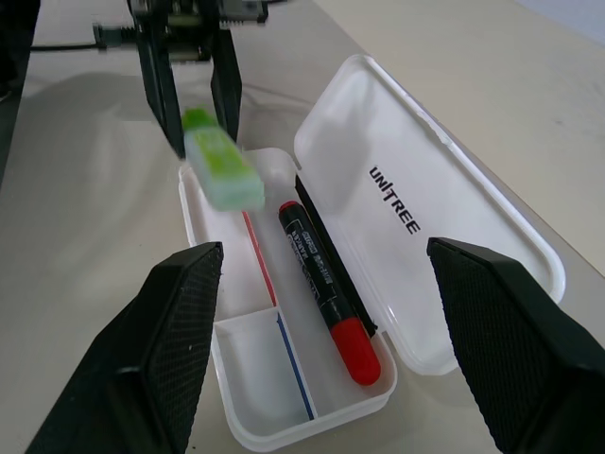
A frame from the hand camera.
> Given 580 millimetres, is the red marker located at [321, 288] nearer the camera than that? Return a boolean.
True
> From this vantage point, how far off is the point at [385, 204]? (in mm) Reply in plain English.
The depth is 250 millimetres.
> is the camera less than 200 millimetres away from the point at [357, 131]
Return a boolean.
False
